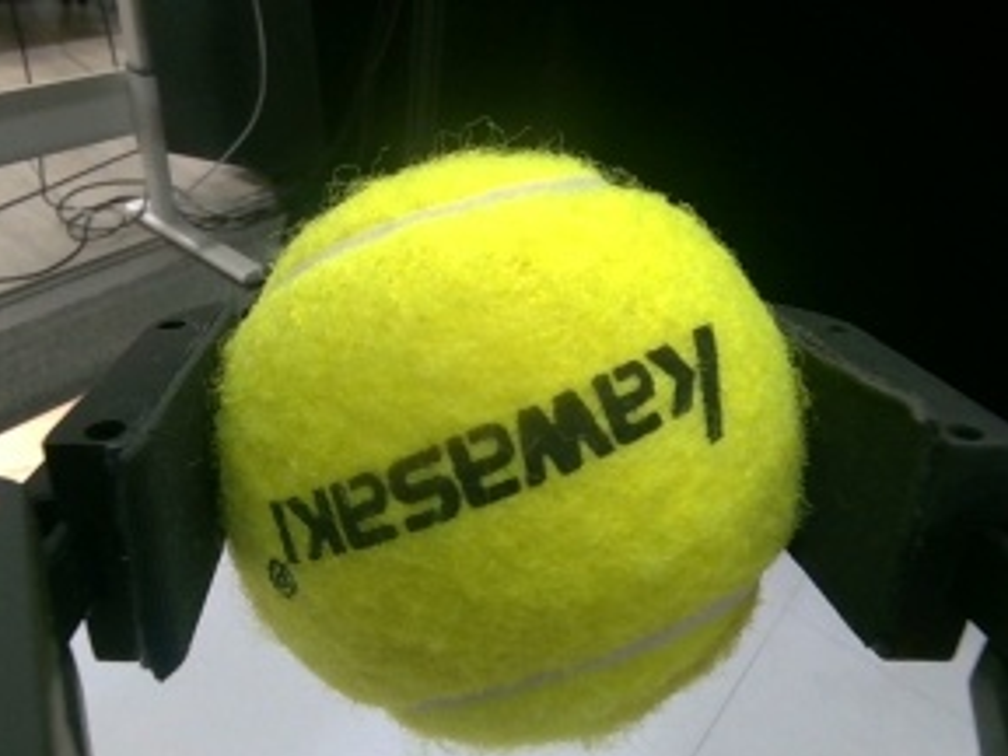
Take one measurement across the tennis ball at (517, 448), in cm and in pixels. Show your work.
Physical span: about 5.3 cm
Edge pixels: (222, 448), (803, 448)
Apparent span = 803 - 222 = 581 px
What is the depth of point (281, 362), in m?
0.064
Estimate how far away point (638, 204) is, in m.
0.068
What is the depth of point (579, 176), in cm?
6.9
